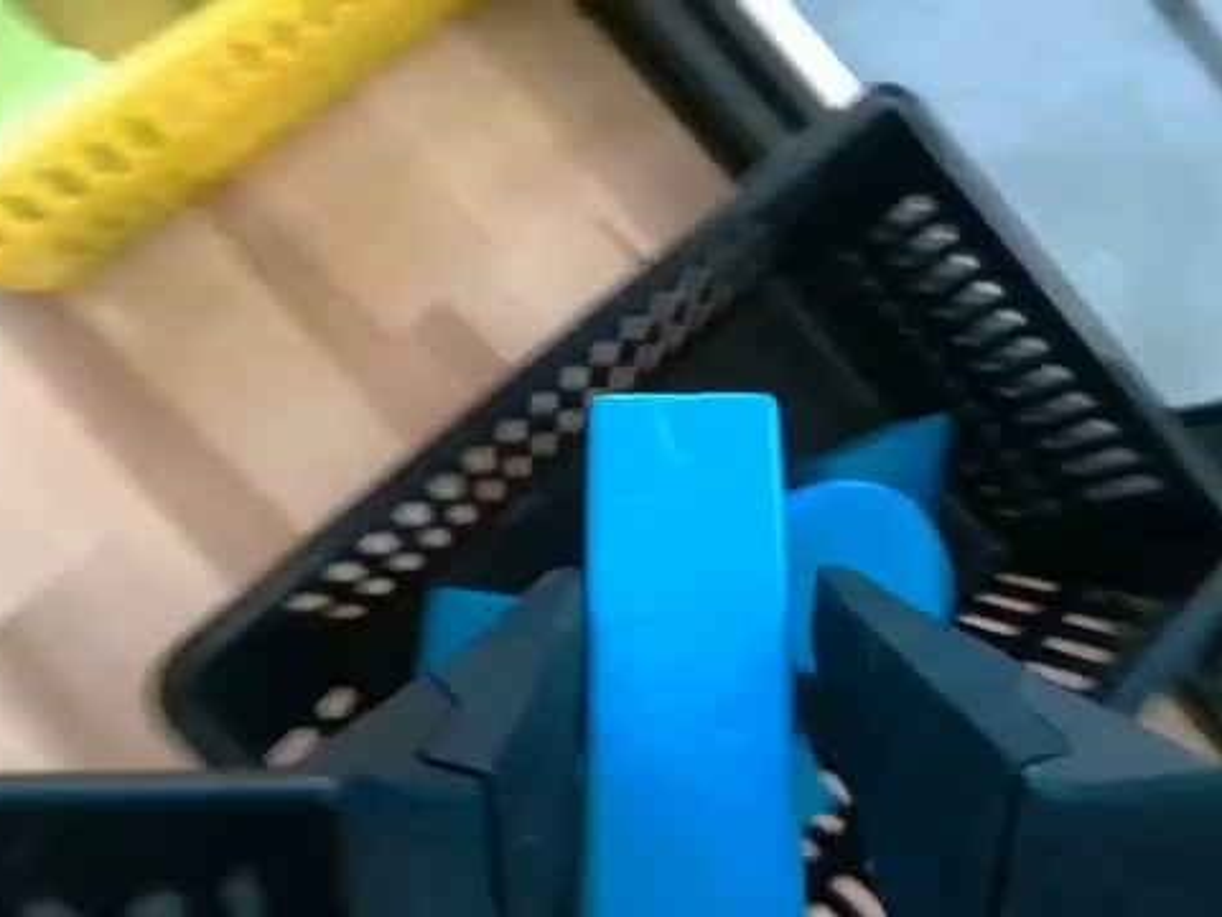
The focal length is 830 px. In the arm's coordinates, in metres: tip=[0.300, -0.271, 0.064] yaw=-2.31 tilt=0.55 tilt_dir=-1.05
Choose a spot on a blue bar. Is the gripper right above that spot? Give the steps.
Blue bar: pixel (686, 510)
Spot straight below the gripper: (705, 602)
Offset right in the picture ~ -0.006 m
Offset up in the picture ~ 0.011 m
Picture right, in the arm's axes = (cos(yaw), sin(yaw)) = (cos(-2.31), sin(-2.31)) = (-0.674, -0.739)
Picture up, in the arm's axes = (-sin(yaw), cos(yaw)) = (0.739, -0.674)
Move = offset right * picture right + offset up * picture up = -0.006 * (-0.674, -0.739) + 0.011 * (0.739, -0.674) = (0.012, -0.003) m
Goal = tip + move = (0.300, -0.271) + (0.012, -0.003) = (0.312, -0.274) m
Distance to move = sqrt(0.012**2 + (-0.003)**2) = 0.012 m
Lined up (within 0.02 m)? 0.012 < 0.02, so yes
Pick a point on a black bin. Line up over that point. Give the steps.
Black bin: pixel (1022, 332)
Spot straight below the gripper: (705, 602)
Offset right in the picture ~ 0.070 m
Offset up in the picture ~ 0.051 m
Picture right, in the arm's axes = (cos(yaw), sin(yaw)) = (cos(-2.31), sin(-2.31)) = (-0.674, -0.739)
Picture up, in the arm's axes = (-sin(yaw), cos(yaw)) = (0.739, -0.674)
Move = offset right * picture right + offset up * picture up = 0.070 * (-0.674, -0.739) + 0.051 * (0.739, -0.674) = (-0.009, -0.086) m
Goal = tip + move = (0.300, -0.271) + (-0.009, -0.086) = (0.291, -0.357) m
Distance to move = sqrt((-0.009)**2 + (-0.086)**2) = 0.086 m
Lined up already (within 0.02 m)? 0.086 >= 0.02, so no
